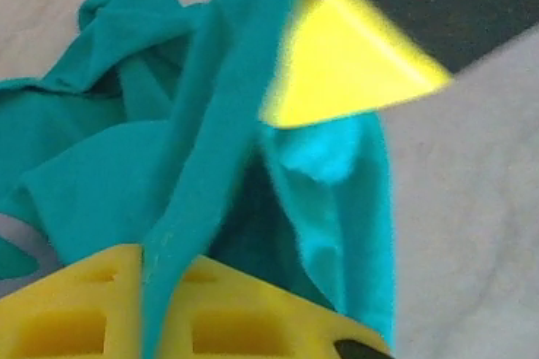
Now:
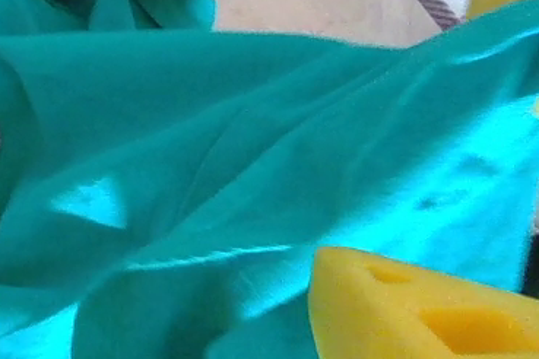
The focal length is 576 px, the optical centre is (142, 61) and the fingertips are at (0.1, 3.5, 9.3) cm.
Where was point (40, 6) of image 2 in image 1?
[76, 106]
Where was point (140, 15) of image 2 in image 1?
[171, 74]
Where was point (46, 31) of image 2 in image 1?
[87, 127]
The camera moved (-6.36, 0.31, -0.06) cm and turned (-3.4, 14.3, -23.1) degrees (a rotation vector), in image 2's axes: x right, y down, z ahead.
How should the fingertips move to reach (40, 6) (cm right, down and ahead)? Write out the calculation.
Match in image 1: (76, 106)
Lens distortion: small
Without the rotation = (76, 106) rotated by (3.4, -14.3, 23.1) degrees = (-80, 13)
Disparity in x = -80 − 40 = -120 px
Pixels from centre = -80 − 142 = -222 px
Depth = (focal length × move right − pixels from centre × move ahead) / disparity = (576 × (-6.36) − (-222) × (-0.06)) / (-120) = (-3663.36 − 13.32) / (-120) = -3676.68 / (-120) = 30.6 cm
Right of the camera = (x − centre x) × depth / focal length = (40 − 142) × 30.6 / 576 = -5.4 cm
Down from the camera = (y − centre y) × depth / focal length = (6 − 61) × 30.6 / 576 = -2.9 cm
From the fingertips = (right, down, depth) − fingertips = (-5.4, -2.9, 30.6) − (0.1, 3.5, 9.3) = (-5.5, -6.4, 21.3) cm
Between the fingers? no
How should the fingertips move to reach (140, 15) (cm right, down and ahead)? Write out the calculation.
Match in image 1: (171, 74)
Lens distortion: small
Without the rotation = (171, 74) rotated by (3.4, -14.3, 23.1) degrees = (29, 22)
Disparity in x = 29 − 140 = -111 px
Pixels from centre = 29 − 142 = -113 px
Depth = (focal length × move right − pixels from centre × move ahead) / disparity = (576 × (-6.36) − (-113) × (-0.06)) / (-111) = (-3663.36 − 6.78) / (-111) = -3670.14 / (-111) = 33.1 cm
Right of the camera = (x − centre x) × depth / focal length = (140 − 142) × 33.1 / 576 = -0.1 cm
Down from the camera = (y − centre y) × depth / focal length = (15 − 61) × 33.1 / 576 = -2.6 cm
From the fingertips = (right, down, depth) − fingertips = (-0.1, -2.6, 33.1) − (0.1, 3.5, 9.3) = (-0.2, -6.1, 23.8) cm
Between the fingers? no
